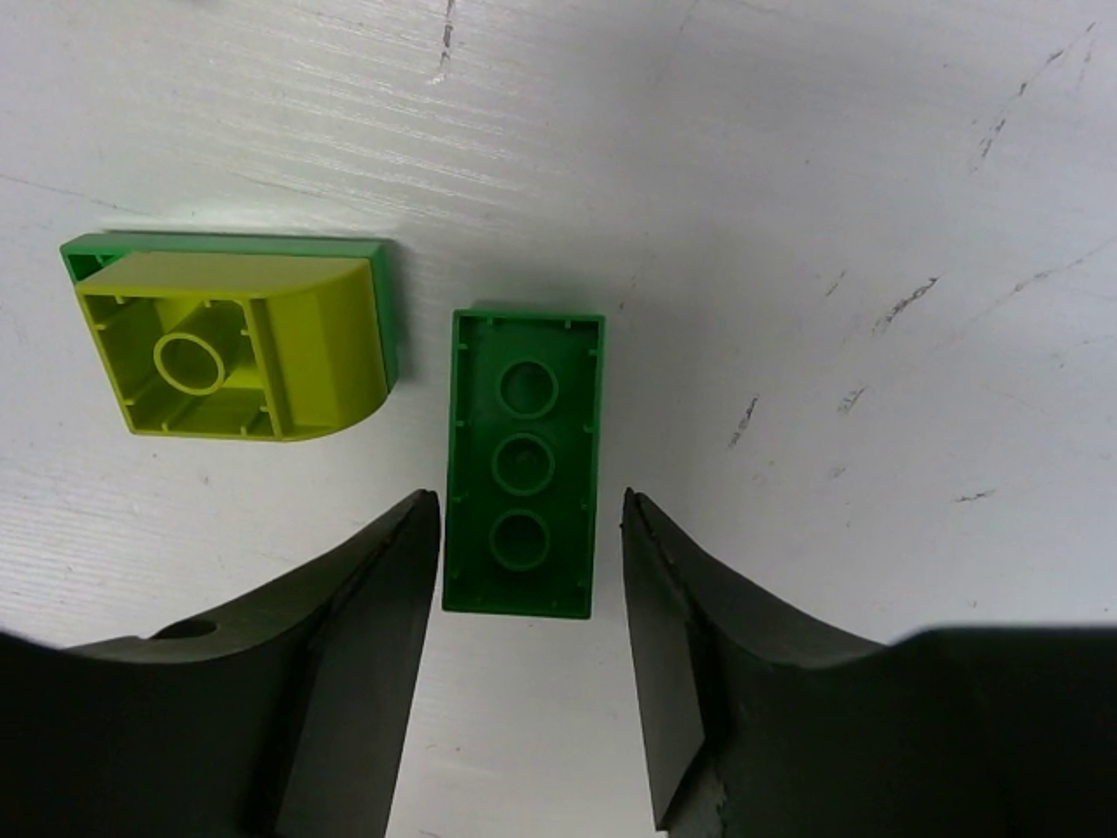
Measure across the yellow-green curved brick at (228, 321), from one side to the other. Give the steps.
Real size ≈ 4.2 cm
Edges: (226, 438), (231, 234)
Size in the image = sqrt((231 - 226)^2 + (438 - 234)^2) = 204 px
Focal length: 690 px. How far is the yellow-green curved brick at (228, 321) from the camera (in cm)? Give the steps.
Depth = focal length * real size / size in the image = 690 * 4.2 / 204 = 14.2 cm
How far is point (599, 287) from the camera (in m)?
0.15
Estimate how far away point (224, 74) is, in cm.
12.7
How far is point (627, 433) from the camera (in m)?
0.17
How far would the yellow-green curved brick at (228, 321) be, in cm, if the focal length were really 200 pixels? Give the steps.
Depth = focal length * real size / size in the image = 200 * 4.2 / 204 = 4.1 cm
